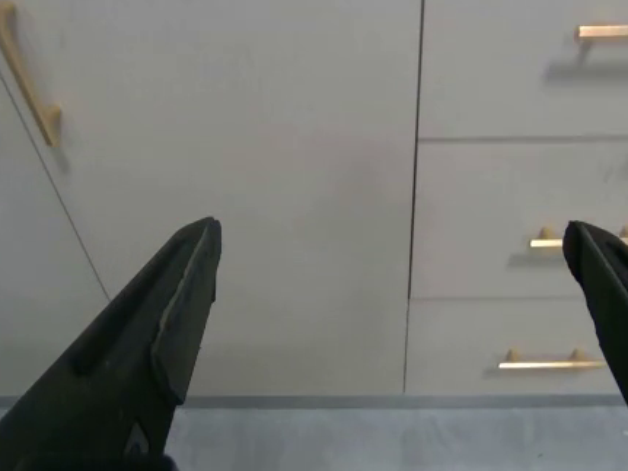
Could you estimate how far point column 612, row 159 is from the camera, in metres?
Approximately 0.431m.

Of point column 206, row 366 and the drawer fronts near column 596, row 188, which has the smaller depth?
Closer: the drawer fronts near column 596, row 188

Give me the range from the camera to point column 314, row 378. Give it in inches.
Its depth is about 26.4in.

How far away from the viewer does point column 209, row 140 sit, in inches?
Approximately 18.2in.

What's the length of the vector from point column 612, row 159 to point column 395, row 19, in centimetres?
Roughly 24.9cm.

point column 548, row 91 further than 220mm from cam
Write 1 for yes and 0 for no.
1

